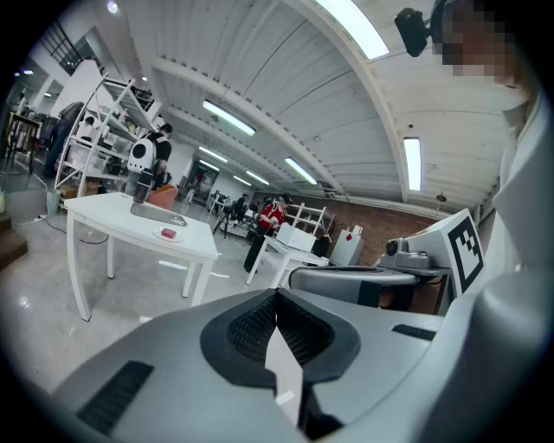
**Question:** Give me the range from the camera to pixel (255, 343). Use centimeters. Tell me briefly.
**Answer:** The camera sees pixel (255, 343) at a depth of 7.1 cm.

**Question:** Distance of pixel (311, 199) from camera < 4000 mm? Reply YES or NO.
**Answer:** NO

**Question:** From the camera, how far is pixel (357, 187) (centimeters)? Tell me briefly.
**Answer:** Measured from the camera, pixel (357, 187) is 345.6 cm away.

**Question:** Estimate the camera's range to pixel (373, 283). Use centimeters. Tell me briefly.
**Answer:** Along the camera's viewing axis, pixel (373, 283) is 7.4 cm out.

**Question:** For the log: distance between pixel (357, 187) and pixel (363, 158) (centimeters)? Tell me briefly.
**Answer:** As the crow flies, pixel (357, 187) to pixel (363, 158) is 134.3 cm.

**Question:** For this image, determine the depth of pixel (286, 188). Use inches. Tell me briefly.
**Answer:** The range from the camera to pixel (286, 188) is 221.0 in.

